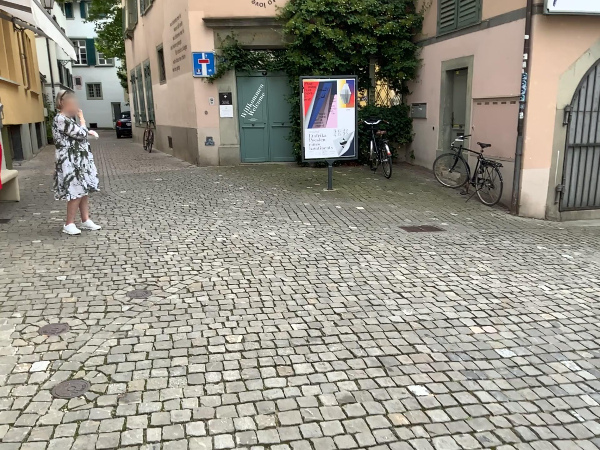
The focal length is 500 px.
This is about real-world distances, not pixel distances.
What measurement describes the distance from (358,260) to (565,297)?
1.80 metres

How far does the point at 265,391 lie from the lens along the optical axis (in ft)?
8.52

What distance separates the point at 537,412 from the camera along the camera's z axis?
2518 mm

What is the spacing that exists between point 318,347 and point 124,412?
121 centimetres

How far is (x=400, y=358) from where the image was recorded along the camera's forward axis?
299 centimetres

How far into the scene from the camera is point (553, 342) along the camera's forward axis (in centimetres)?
332

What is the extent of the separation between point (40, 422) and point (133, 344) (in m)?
0.81

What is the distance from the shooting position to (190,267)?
4.53 metres

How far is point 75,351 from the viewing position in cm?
295

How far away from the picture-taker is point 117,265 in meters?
4.55

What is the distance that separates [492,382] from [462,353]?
1.06 ft

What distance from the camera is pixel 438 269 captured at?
4.72m

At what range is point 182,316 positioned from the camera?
349 centimetres

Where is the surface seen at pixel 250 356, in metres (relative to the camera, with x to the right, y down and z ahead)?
(-0.26, 0.78, 2.95)

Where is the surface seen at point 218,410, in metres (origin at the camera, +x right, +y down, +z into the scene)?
(-0.37, 0.90, 2.42)

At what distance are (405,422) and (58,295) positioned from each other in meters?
2.76

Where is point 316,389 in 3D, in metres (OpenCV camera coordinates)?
(0.11, 0.86, 2.63)
